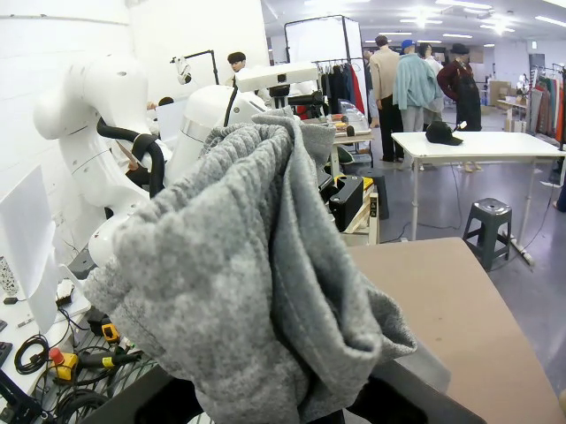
Q1. Depth estimate for the spot at pixel (536, 78), please.
A) 3.28 m
B) 6.51 m
C) 9.17 m
D) 4.62 m
A1. A) 3.28 m

Q2. whether the spot at pixel (164, 114) is farther from the viewer than the spot at pixel (87, 32)
A) No
B) Yes
A2. A) No

Q3. what is distance of the spot at pixel (24, 238) to the camera
A) 1.11 m
B) 0.64 m
C) 0.37 m
A3. B) 0.64 m

Q4. Looking at this photo, would you say the spot at pixel (173, 127) is nearer to the camera than the spot at pixel (484, 172)?
A) Yes
B) No
A4. A) Yes

Q5. So how far is the spot at pixel (164, 114) from the spot at pixel (87, 32)?
A) 1.33 m
B) 2.03 m
C) 0.87 m
A5. B) 2.03 m

Q6. So how far away from us is the spot at pixel (380, 144) in this picture?
A) 0.85 m
B) 2.68 m
C) 4.75 m
D) 1.51 m
A6. C) 4.75 m

